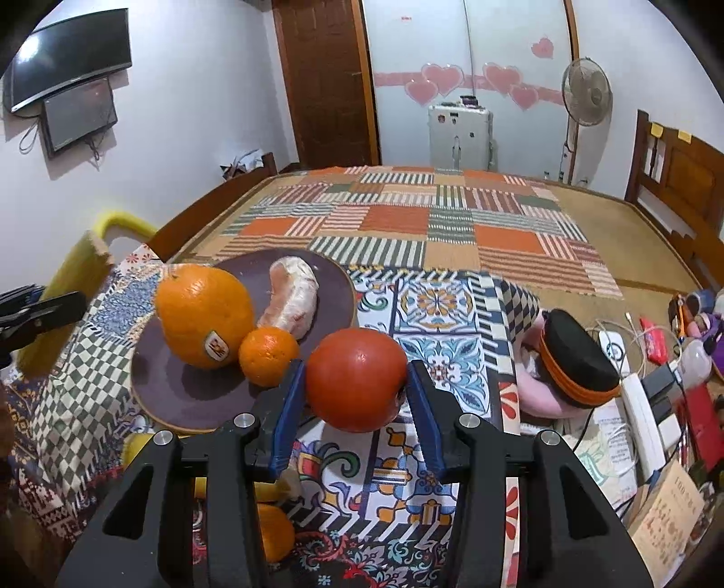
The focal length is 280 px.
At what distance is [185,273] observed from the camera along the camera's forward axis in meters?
0.158

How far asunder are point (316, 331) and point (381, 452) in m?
0.092

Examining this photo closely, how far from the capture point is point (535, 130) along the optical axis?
4.458ft

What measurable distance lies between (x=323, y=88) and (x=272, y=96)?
1.633ft

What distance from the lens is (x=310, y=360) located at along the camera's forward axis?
12.1cm

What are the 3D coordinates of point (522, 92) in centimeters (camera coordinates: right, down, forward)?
(112.7, -138.3, 121.7)

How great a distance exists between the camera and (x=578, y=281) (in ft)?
1.547

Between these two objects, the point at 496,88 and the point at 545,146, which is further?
the point at 545,146

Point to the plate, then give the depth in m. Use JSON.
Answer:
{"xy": [190, 398], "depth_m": 0.157}

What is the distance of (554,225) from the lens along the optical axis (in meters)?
0.659

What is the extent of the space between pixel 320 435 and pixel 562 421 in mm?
327

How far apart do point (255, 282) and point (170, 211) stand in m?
1.522

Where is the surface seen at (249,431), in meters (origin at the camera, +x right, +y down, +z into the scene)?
(-0.030, 0.038, 0.070)

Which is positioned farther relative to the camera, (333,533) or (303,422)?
(303,422)

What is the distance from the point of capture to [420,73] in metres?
1.375

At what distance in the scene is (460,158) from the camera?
4.572 ft

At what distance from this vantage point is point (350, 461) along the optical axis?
134 millimetres

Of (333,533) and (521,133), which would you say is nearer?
(333,533)

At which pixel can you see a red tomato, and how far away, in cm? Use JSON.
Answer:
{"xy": [358, 380], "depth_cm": 10.4}
